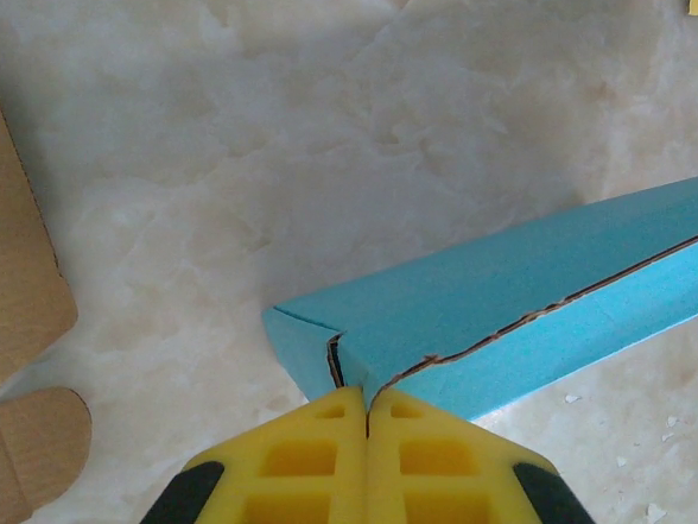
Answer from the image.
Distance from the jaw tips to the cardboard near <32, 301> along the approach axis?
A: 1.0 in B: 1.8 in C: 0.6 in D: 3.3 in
D
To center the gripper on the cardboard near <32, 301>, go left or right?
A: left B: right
A
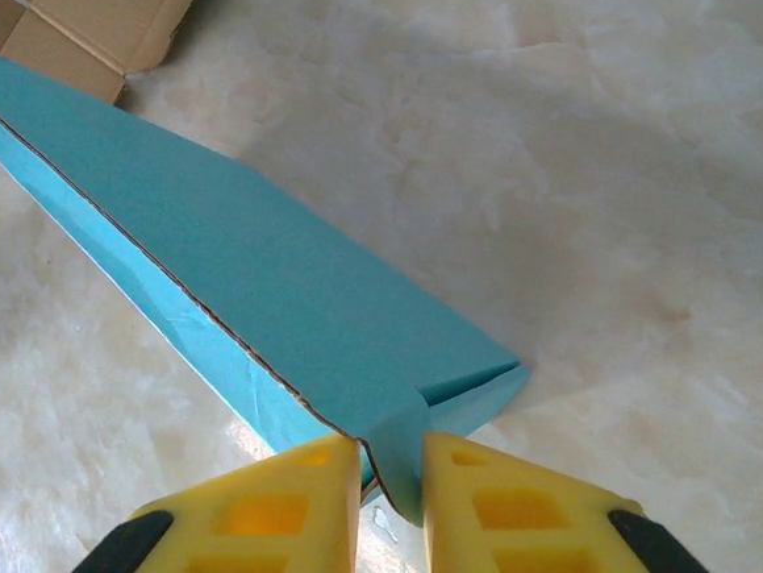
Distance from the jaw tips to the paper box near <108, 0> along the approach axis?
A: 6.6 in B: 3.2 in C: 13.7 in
C
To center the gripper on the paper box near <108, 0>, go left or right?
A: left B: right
A
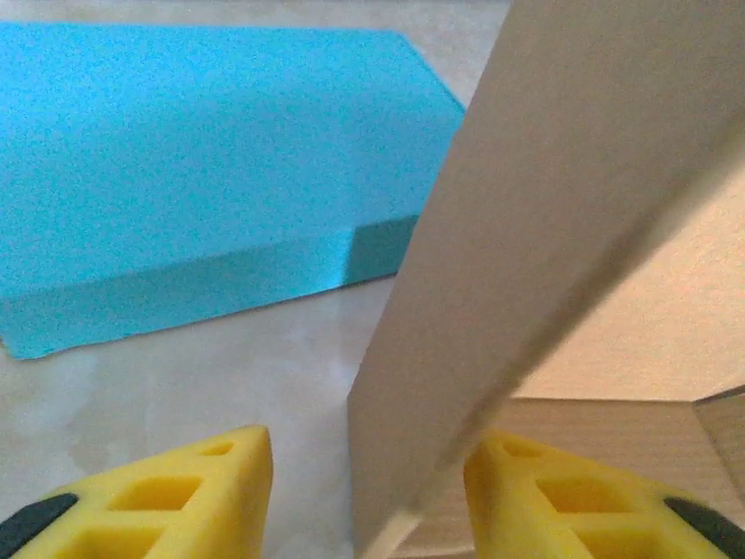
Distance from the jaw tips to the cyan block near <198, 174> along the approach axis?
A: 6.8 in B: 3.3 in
B
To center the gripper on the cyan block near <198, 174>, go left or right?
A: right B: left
B
